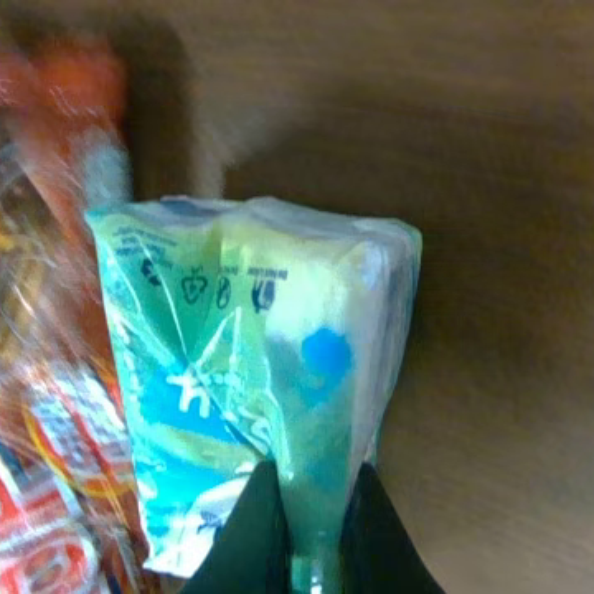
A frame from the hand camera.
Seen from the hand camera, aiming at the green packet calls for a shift up.
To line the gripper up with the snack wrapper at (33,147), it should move 2.1in left and 2.1in up.
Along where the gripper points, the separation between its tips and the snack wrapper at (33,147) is 1.2in.
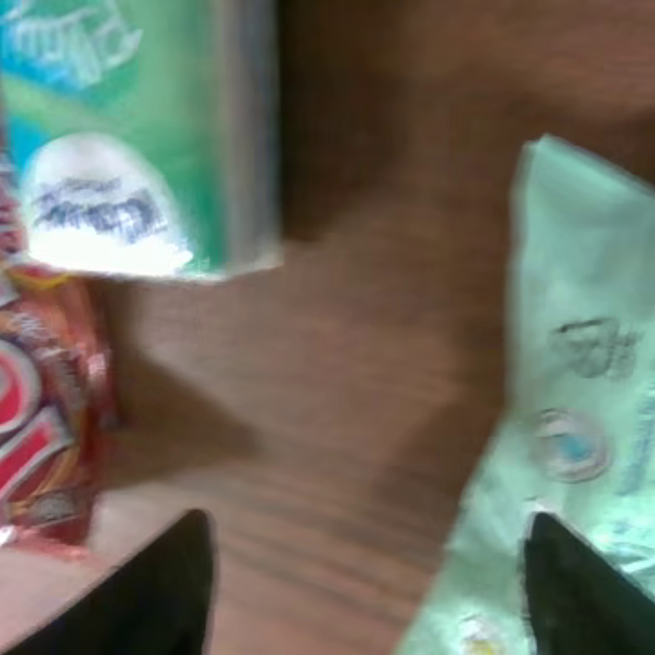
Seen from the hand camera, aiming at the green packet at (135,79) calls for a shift up.
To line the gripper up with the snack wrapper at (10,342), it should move 3.4in left and 0.3in up.
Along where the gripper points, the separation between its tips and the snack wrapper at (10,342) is 2.2in.
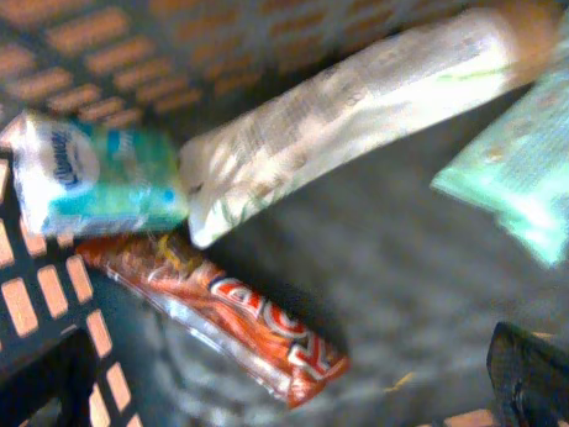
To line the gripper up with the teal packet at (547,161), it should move 5.3in right and 0.0in up.
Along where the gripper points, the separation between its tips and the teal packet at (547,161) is 5.2in.
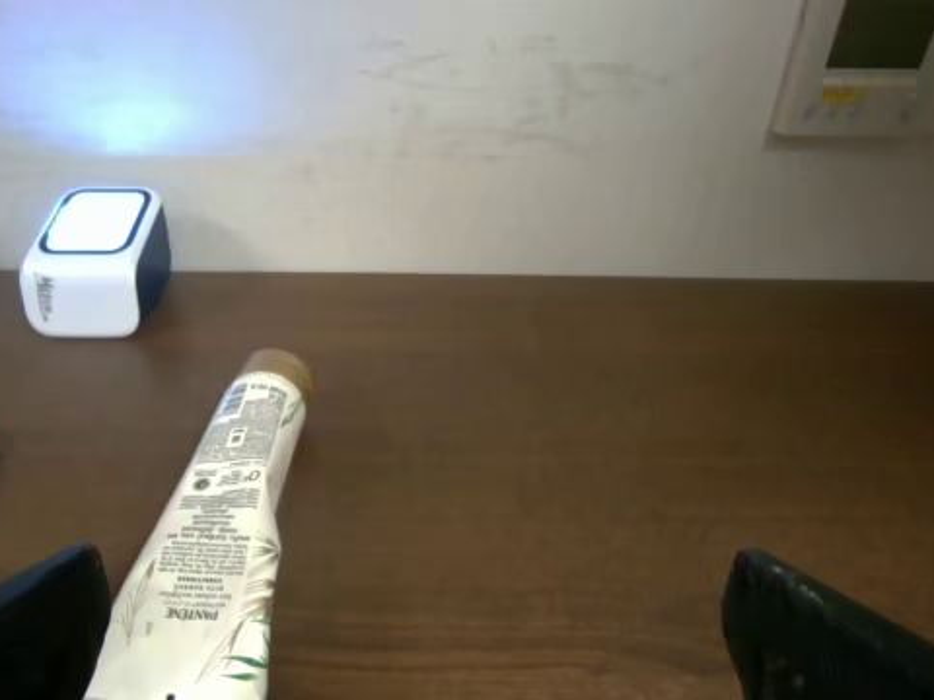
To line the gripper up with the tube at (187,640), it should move 3.4in left and 5.2in down.
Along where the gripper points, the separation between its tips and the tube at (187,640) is 4.0in.
